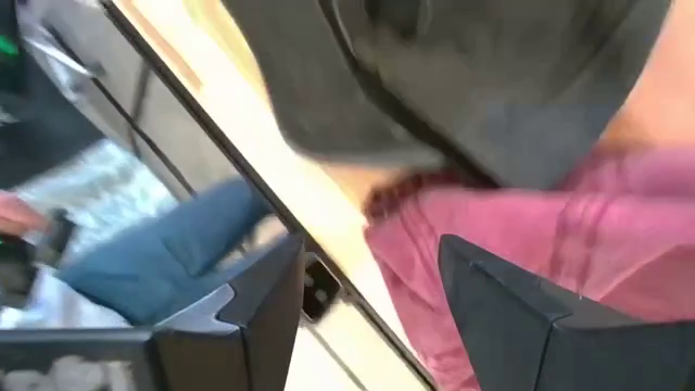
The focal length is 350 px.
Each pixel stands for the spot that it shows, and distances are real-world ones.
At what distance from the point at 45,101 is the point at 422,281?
2.592m

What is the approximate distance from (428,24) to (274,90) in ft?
0.347

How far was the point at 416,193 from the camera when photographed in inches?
7.39

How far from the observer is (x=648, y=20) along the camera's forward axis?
12.6 centimetres

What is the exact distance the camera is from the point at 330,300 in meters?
0.293

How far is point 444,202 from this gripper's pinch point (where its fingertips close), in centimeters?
6.4

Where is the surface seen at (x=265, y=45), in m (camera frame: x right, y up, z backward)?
(-0.050, 0.094, -0.219)

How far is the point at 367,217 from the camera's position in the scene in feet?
0.821

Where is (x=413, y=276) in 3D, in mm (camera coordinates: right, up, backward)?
(31, -37, -166)

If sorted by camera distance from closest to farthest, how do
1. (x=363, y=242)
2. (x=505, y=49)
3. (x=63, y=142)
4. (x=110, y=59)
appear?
(x=505, y=49), (x=363, y=242), (x=110, y=59), (x=63, y=142)

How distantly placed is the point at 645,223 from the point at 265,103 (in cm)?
23.2

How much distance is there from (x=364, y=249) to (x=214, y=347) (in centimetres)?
23.8

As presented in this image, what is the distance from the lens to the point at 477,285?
0.272ft

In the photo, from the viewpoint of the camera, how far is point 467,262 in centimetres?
8.7

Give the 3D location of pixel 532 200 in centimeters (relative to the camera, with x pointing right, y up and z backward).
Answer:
(6.8, -0.1, -12.9)

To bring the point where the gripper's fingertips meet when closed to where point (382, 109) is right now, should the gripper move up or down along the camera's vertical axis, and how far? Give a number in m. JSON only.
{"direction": "up", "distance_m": 0.065}

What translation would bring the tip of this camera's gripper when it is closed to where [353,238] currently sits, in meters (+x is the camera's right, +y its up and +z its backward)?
(-0.005, -0.015, -0.174)

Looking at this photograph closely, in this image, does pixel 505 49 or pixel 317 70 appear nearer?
pixel 505 49

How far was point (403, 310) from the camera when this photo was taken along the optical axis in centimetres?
17.3

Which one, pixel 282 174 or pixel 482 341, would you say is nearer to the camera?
pixel 482 341

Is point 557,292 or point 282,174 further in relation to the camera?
point 282,174

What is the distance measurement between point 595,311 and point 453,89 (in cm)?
12.8

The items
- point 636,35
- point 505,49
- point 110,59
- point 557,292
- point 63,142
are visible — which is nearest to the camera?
point 557,292

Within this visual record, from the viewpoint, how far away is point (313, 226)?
0.303 m

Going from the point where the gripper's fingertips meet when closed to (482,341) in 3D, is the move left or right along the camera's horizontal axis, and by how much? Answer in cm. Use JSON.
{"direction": "right", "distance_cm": 2.1}

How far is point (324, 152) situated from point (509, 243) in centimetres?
12.1

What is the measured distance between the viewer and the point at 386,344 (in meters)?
0.327
